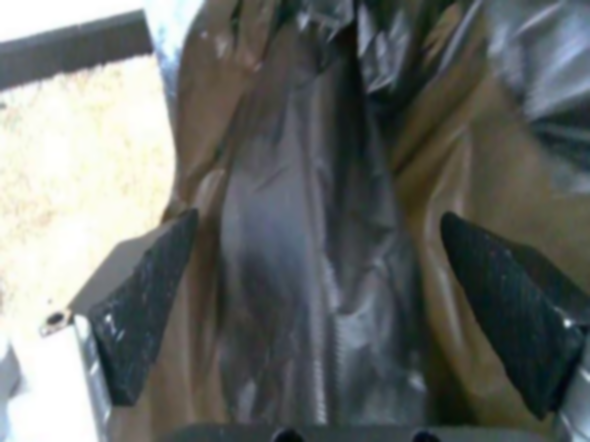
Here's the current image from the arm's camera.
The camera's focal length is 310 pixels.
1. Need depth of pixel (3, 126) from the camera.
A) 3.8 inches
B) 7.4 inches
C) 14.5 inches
C
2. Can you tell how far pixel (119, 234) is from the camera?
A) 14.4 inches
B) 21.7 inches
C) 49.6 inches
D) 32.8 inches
A
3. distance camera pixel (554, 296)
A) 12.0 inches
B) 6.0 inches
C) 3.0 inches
C
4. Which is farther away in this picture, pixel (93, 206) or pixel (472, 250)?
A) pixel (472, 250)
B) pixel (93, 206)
B
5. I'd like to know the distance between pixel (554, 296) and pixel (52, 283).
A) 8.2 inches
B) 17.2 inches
B
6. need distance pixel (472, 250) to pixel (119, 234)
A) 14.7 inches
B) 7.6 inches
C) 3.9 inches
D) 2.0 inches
A
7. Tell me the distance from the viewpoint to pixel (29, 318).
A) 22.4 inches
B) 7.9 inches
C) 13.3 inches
C
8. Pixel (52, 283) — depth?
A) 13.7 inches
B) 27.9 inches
A
